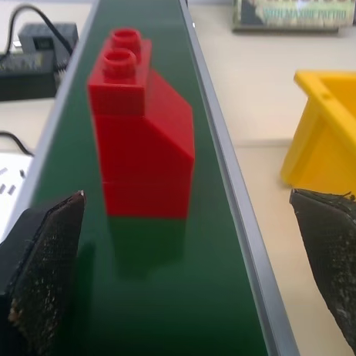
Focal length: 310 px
What is the real-world size of the red block at x=142, y=125 at its longest?
2.7 in

